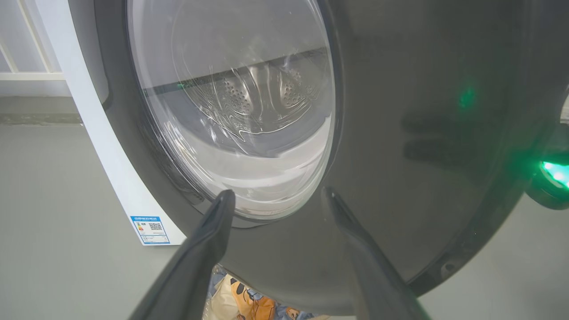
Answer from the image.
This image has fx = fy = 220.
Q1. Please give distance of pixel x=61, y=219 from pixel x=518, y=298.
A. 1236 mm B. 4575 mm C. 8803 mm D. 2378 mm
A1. A

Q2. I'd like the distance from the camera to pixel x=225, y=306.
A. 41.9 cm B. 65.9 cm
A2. A

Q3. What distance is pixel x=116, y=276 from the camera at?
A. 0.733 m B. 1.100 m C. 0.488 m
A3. C

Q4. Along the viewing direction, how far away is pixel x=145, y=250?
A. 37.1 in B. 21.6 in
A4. B

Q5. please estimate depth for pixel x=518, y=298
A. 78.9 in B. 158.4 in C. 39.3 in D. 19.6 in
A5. D

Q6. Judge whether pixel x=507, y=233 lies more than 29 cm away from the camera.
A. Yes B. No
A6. A

